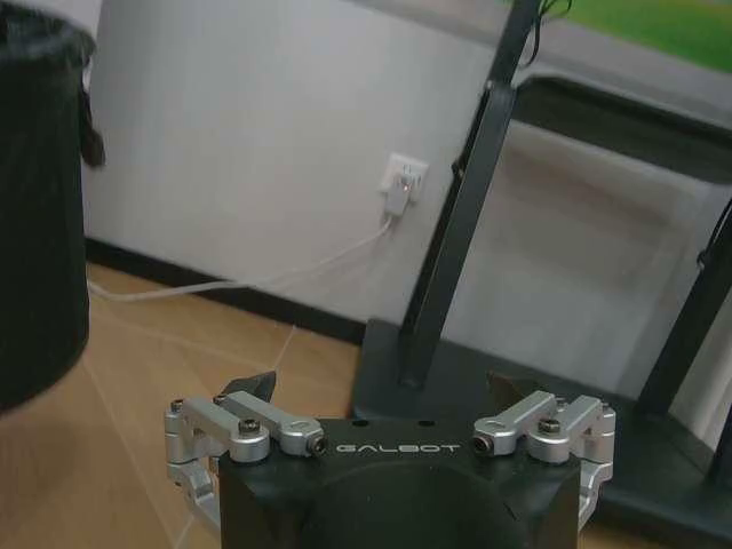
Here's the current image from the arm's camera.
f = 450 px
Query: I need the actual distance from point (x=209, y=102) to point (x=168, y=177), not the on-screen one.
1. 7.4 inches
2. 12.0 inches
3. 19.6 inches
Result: 1
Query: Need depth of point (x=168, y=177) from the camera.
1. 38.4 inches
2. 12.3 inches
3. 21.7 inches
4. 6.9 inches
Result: 1
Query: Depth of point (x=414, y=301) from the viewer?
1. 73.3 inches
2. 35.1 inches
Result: 2
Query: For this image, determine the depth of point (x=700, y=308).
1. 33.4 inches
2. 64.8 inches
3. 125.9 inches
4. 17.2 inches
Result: 1
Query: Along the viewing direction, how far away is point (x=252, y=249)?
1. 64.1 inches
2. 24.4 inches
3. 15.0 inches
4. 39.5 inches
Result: 4
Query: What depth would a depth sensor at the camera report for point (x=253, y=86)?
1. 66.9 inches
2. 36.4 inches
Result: 2
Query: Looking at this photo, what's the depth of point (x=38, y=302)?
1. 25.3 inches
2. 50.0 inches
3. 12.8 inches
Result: 3
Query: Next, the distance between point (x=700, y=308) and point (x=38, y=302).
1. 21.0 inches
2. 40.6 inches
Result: 2
